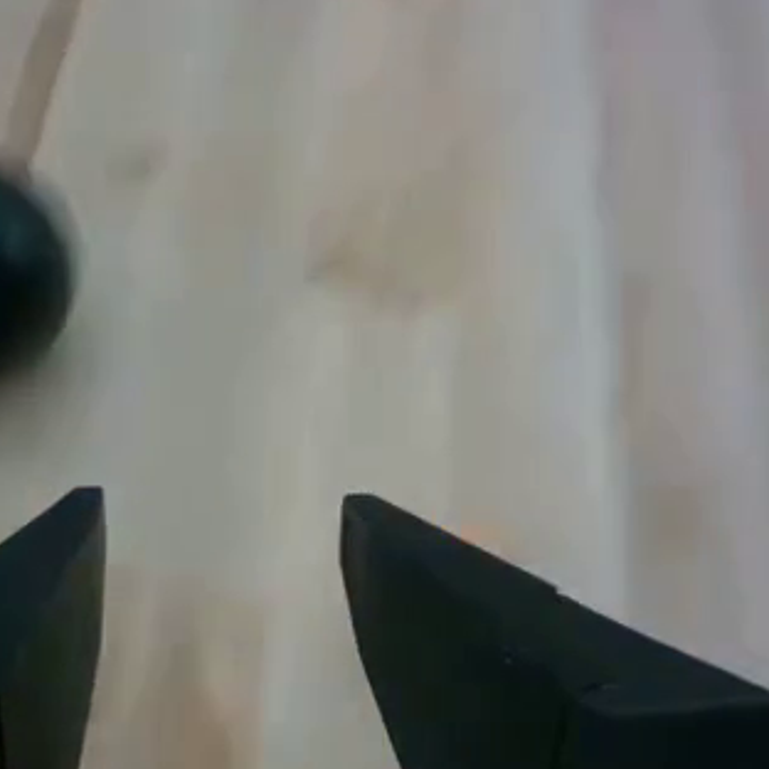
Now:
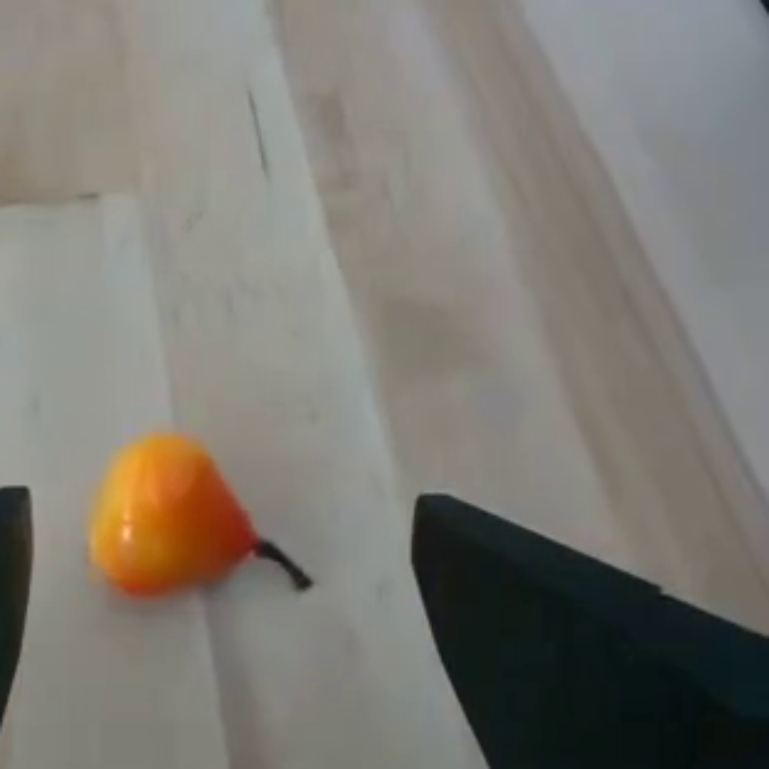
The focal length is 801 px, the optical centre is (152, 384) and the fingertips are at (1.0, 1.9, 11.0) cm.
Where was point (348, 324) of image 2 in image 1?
[611, 492]
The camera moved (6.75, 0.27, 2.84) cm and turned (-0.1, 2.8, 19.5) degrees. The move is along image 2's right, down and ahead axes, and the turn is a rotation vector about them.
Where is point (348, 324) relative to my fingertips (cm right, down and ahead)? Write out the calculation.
Same point in image 1: (611, 492)
Lens distortion: small
Corrected for the turn = (611, 492) rotated by (0.1, -2.8, -19.5) degrees = (570, 339)
Disparity in x = 570 - 348 = 222 px
Pixels from centre = 570 - 152 = 418 px
Depth = (focal length · move right - pixels from centre · move ahead) / disparity = (801 · 6.75 - 418 · 2.84) / 222 = (5406.75 - 1187.12) / 222 = 4219.63 / 222 = 19.0 cm
Right of the camera = (x - centre x) · depth / focal length = (348 - 152) · 19.0 / 801 = 4.6 cm
Down from the camera = (y - centre y) · depth / focal length = (324 - 384) · 19.0 / 801 = -1.4 cm
Offset = (right, down, depth) - fingertips = (4.6, -1.4, 19.0) - (1.0, 1.9, 11.0) = (3.6, -3.3, 8.0) cm
Between the fingers? no
